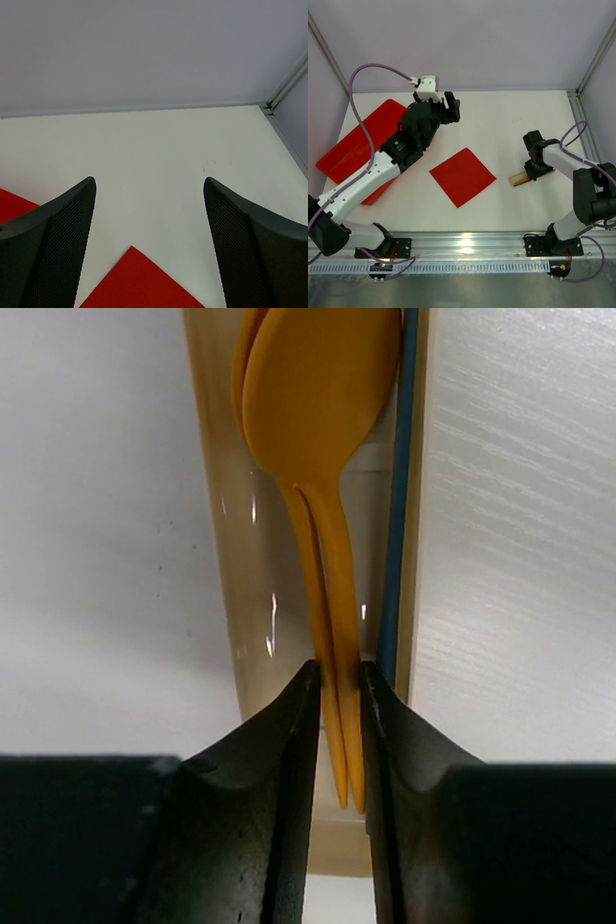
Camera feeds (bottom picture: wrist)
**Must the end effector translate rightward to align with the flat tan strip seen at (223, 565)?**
No

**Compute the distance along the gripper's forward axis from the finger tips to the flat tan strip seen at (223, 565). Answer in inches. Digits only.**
0.8

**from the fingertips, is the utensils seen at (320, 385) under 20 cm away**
Yes

